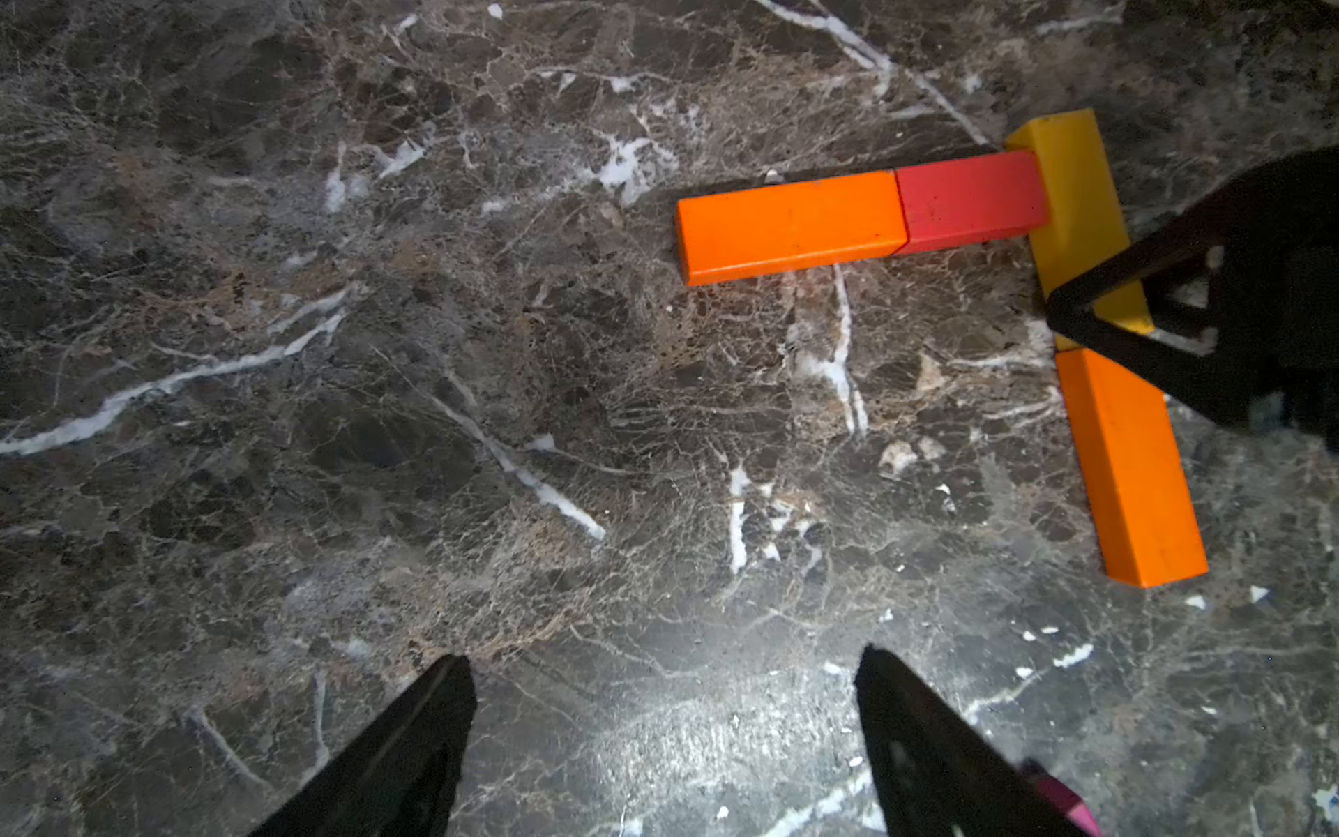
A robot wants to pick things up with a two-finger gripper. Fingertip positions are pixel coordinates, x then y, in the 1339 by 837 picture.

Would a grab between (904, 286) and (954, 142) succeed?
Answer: Yes

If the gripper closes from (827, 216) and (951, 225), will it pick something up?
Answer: No

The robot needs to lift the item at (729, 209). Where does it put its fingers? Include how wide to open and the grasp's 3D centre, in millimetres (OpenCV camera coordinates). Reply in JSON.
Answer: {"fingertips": [[871, 157], [907, 285]], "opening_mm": 54, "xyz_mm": [98, -74, 198]}

